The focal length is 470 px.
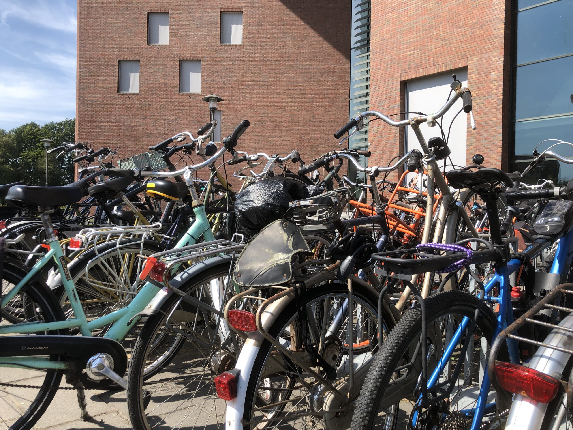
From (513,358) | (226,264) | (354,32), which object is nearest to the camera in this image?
(513,358)

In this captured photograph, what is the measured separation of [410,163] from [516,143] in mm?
9708

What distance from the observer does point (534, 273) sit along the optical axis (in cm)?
223

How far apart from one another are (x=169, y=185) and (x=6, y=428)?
5.36 ft

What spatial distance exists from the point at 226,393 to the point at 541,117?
1157 centimetres

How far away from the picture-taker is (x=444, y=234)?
276 centimetres

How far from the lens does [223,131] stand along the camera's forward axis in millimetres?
23406

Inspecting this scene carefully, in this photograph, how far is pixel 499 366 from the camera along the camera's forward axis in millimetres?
1300

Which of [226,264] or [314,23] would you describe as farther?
[314,23]

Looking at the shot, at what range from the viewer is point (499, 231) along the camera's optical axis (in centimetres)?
208

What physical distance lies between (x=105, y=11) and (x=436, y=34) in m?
18.7

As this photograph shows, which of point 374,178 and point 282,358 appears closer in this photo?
point 282,358

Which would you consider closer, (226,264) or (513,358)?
(513,358)

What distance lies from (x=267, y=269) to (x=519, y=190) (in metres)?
2.40

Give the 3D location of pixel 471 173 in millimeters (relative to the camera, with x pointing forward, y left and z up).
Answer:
(2152, -849, 191)

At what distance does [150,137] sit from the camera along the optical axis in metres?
24.5

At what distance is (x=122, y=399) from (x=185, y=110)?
22.5 metres

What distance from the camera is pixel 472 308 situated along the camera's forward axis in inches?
69.2

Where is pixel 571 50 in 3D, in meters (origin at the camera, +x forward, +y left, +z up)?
(10.74, -6.52, 3.77)

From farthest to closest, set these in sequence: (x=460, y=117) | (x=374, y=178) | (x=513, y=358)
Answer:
1. (x=460, y=117)
2. (x=374, y=178)
3. (x=513, y=358)

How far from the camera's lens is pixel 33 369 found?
7.39 feet

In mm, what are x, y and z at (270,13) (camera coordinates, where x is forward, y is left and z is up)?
(23750, 788, 10227)

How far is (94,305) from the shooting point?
3232 mm
